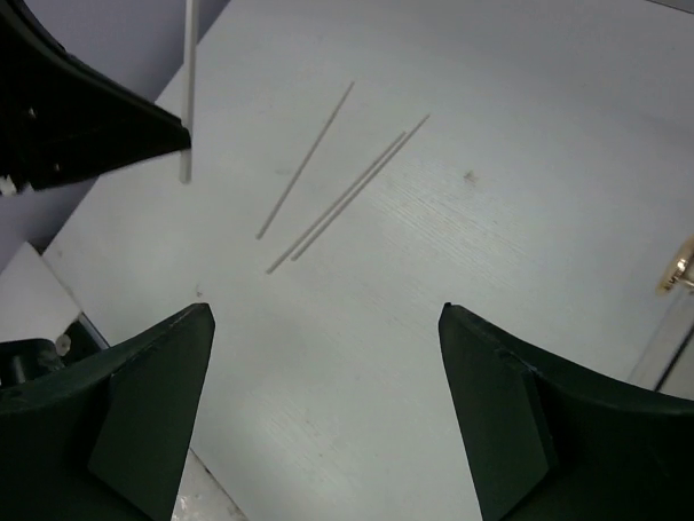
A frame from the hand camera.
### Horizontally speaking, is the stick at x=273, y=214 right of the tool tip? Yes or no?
No.

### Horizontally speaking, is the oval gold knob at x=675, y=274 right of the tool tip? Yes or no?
Yes.

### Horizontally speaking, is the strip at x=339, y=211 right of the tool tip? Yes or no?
Yes.

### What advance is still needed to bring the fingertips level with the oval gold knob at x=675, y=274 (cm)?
6.2 cm.

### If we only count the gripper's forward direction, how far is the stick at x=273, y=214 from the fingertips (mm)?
322 mm.

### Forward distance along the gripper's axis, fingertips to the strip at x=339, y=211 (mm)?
304 mm.

